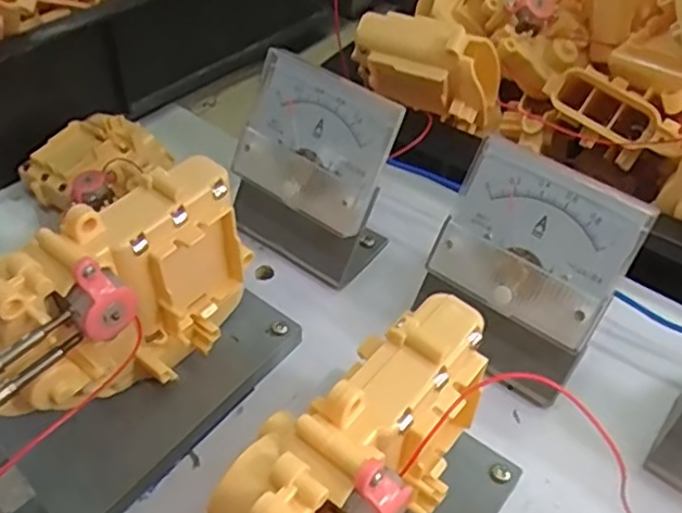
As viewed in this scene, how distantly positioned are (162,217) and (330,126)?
91 mm

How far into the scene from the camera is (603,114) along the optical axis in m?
0.35

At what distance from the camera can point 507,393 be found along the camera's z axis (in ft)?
0.86

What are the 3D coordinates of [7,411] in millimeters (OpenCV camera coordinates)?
(-99, 46, 202)

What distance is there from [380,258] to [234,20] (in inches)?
11.39

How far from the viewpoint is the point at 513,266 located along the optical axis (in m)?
0.25

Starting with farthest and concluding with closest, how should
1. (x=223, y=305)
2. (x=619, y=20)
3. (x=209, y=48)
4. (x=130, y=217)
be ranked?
(x=209, y=48) > (x=619, y=20) > (x=223, y=305) > (x=130, y=217)

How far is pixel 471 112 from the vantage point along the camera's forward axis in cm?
33.9

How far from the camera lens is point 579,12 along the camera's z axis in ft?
1.27

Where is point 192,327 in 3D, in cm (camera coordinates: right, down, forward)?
(-5.5, 2.6, 25.0)

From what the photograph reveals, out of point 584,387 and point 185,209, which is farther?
point 584,387

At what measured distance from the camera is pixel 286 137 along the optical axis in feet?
0.95

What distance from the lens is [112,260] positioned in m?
0.20

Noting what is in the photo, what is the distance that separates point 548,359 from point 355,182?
0.10 m

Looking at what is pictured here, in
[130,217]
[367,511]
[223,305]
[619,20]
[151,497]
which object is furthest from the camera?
[619,20]

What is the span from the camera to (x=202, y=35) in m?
0.50

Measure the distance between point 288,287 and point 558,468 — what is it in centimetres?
13.0

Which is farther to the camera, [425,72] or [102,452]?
[425,72]

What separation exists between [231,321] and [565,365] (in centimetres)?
12.7

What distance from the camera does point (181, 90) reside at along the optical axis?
1.630 feet

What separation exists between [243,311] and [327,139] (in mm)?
77

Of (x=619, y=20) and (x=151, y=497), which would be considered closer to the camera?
(x=151, y=497)

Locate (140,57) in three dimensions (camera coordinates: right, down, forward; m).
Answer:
(-0.139, -0.139, 0.474)
